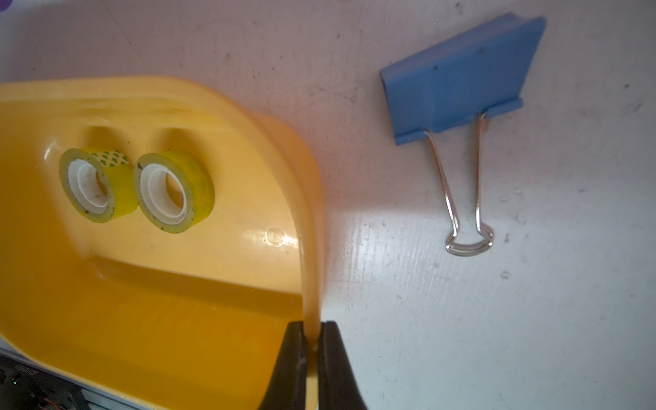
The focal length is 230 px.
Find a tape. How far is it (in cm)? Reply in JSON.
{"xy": [174, 217], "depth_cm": 14.5}
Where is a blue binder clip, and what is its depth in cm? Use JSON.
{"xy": [456, 84], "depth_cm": 8.9}
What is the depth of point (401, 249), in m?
0.14
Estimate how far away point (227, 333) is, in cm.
16.9
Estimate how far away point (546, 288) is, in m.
0.12
